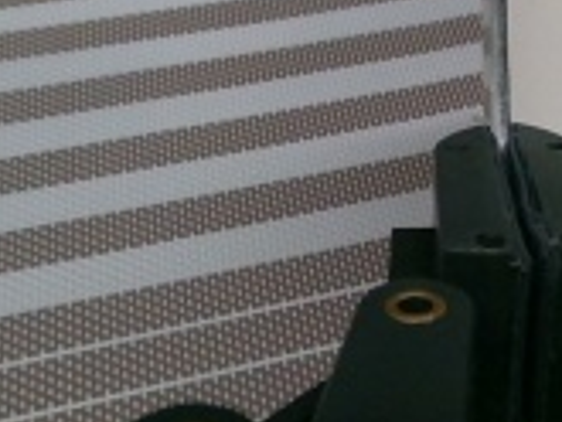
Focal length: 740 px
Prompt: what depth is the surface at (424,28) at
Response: 22.1 centimetres

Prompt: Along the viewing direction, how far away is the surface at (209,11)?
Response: 23.3 centimetres

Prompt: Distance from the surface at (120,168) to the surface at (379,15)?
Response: 8.9 centimetres

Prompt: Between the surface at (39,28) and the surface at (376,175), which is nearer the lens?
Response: The surface at (376,175)

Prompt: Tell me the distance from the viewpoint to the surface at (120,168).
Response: 20.8 centimetres

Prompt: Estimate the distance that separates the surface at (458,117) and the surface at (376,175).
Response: 3.0 centimetres

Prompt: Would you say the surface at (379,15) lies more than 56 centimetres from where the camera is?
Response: No

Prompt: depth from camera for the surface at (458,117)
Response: 20.4 centimetres

